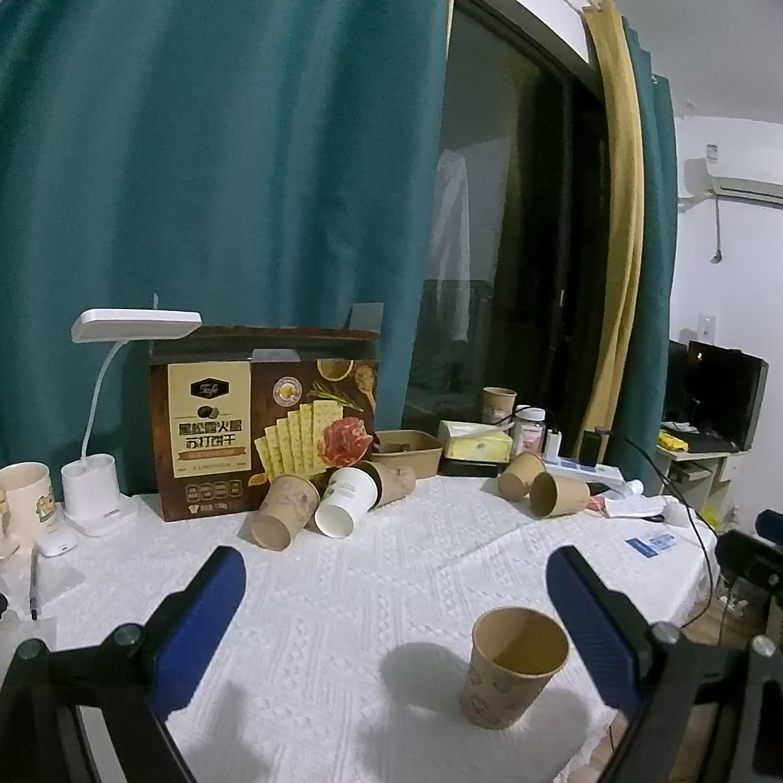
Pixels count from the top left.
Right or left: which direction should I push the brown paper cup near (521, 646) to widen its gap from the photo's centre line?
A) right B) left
A)
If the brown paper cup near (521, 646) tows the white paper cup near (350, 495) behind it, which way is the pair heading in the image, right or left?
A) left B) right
B)
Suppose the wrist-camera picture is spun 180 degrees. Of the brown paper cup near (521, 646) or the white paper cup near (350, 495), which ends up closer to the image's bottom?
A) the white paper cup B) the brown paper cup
A)
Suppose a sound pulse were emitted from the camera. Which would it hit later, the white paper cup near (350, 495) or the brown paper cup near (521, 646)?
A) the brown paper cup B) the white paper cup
B)
